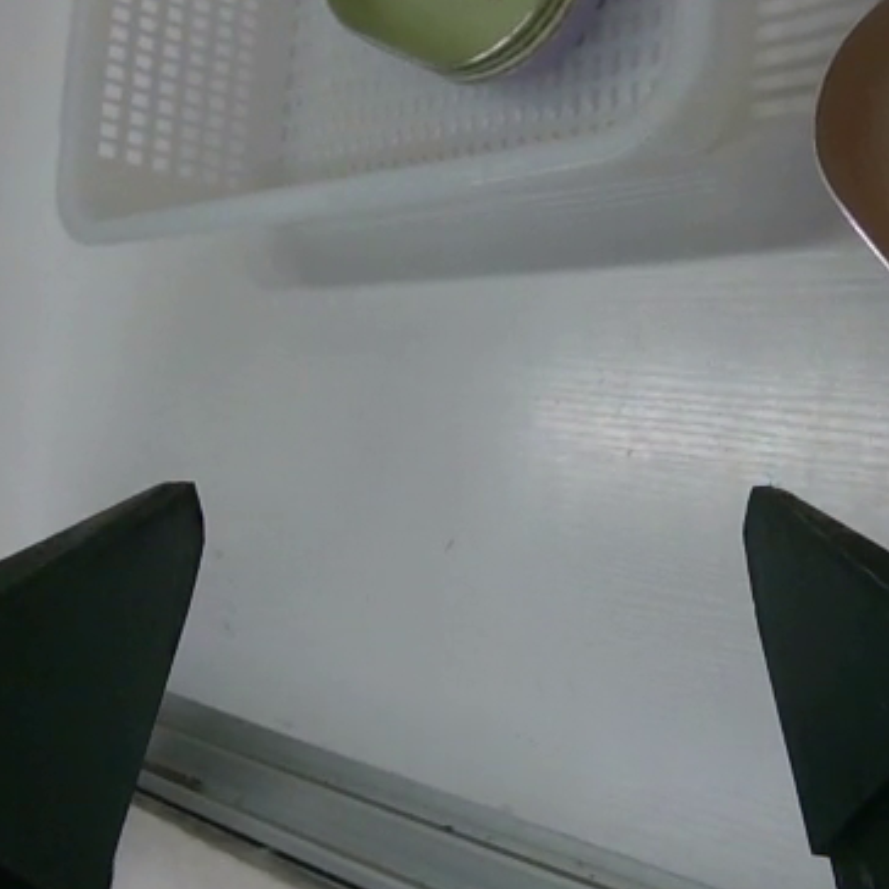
Q: sideways offset the metal rail seen at (438, 860) vs gripper
A: left: 24 millimeters
Q: If the gripper moves 70 millimeters in the direction it points, is it still short of the metal rail seen at (438, 860), or not?
A: nope
